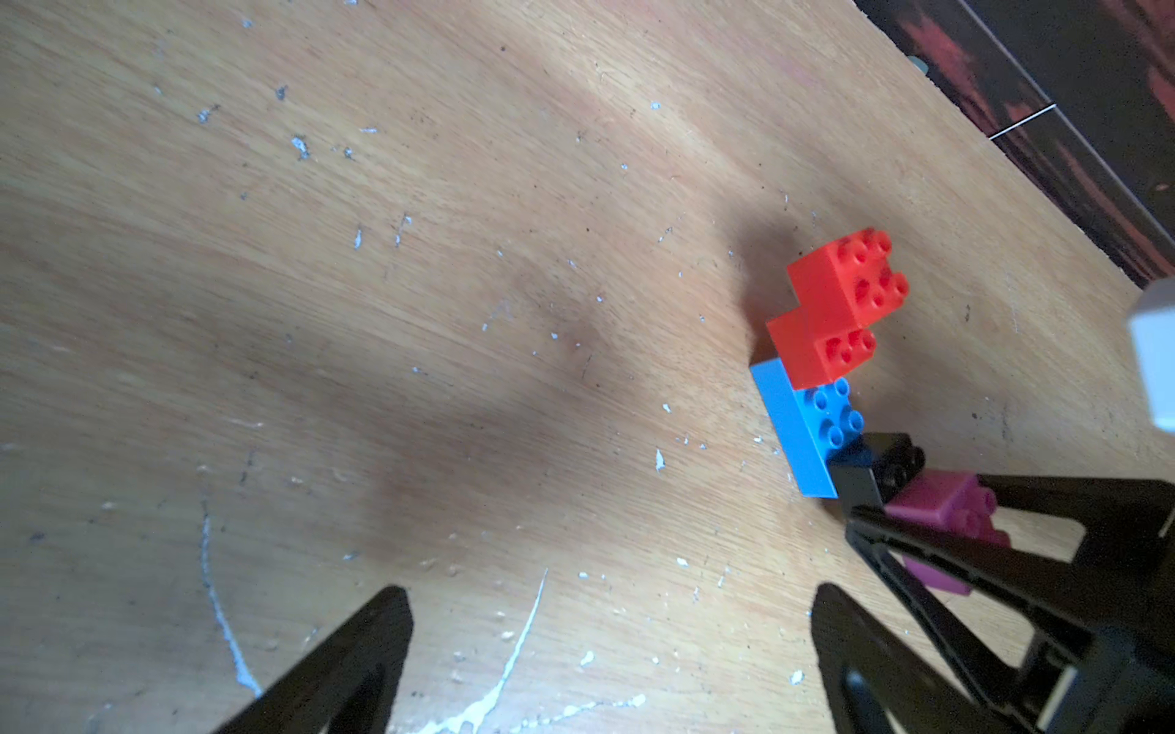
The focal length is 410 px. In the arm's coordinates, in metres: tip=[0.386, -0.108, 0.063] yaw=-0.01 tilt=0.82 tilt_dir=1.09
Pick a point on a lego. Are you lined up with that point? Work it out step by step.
Lego: at (944, 500)
Spot straight below the gripper: (531, 561)
Gap right in the image ≈ 0.148 m
Gap up in the image ≈ 0.017 m
Image right, in the arm's axes = (cos(yaw), sin(yaw)) = (cos(-0.01), sin(-0.01)) = (1.000, -0.010)
Image up, in the arm's axes = (-sin(yaw), cos(yaw)) = (0.010, 1.000)
Move = gap right × image right + gap up × image up = 0.148 × (1.000, -0.010) + 0.017 × (0.010, 1.000) = (0.148, 0.016) m
Target = tip + move = (0.386, -0.108) + (0.148, 0.016) = (0.534, -0.092) m
Distance to move = √(0.148² + 0.016²) = 0.149 m
Lined up (within 0.02 m)? 0.149 ≥ 0.02, so no
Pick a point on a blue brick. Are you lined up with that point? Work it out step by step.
Blue brick: at (817, 421)
Spot straight below the gripper: (531, 561)
Gap right in the image ≈ 0.123 m
Gap up in the image ≈ 0.048 m
Image right, in the arm's axes = (cos(yaw), sin(yaw)) = (cos(-0.01), sin(-0.01)) = (1.000, -0.010)
Image up, in the arm's axes = (-sin(yaw), cos(yaw)) = (0.010, 1.000)
Move = gap right × image right + gap up × image up = 0.123 × (1.000, -0.010) + 0.048 × (0.010, 1.000) = (0.123, 0.047) m
Target = tip + move = (0.386, -0.108) + (0.123, 0.047) = (0.509, -0.061) m
Distance to move = √(0.123² + 0.047²) = 0.132 m
Lined up (within 0.02 m)? 0.132 ≥ 0.02, so no
